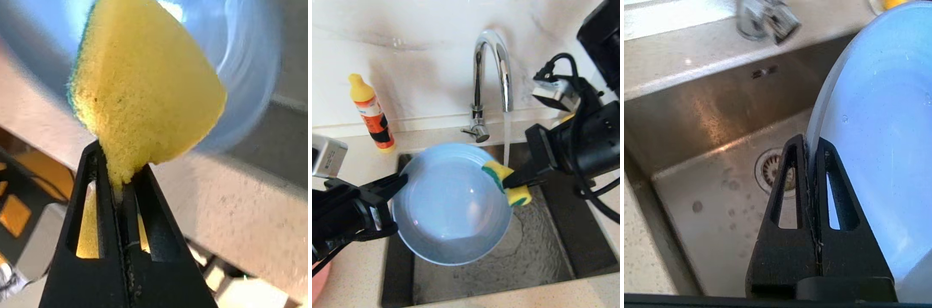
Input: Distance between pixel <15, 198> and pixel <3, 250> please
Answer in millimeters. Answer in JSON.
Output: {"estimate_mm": 94}
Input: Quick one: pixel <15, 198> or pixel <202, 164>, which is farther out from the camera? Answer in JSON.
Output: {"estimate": "pixel <15, 198>"}
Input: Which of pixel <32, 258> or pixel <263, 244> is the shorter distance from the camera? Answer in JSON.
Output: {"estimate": "pixel <263, 244>"}
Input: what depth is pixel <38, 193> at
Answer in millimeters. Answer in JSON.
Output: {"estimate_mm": 523}
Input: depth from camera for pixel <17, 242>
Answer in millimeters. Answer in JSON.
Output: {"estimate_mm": 540}
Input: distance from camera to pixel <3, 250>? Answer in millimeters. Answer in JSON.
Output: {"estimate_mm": 552}
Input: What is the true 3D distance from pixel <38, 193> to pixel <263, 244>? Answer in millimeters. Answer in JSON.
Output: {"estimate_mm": 326}
